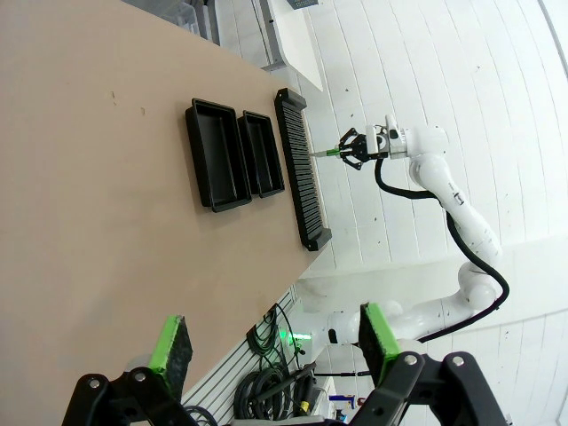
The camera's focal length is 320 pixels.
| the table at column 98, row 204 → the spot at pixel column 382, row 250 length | 1.93 metres. |
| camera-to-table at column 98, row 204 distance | 0.33 metres. |
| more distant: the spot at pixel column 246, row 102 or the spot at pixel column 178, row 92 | The spot at pixel column 246, row 102. |
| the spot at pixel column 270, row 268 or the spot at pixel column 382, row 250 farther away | The spot at pixel column 382, row 250. |
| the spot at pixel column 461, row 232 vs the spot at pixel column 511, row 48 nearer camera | The spot at pixel column 461, row 232. |
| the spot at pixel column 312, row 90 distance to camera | 2.01 metres. |
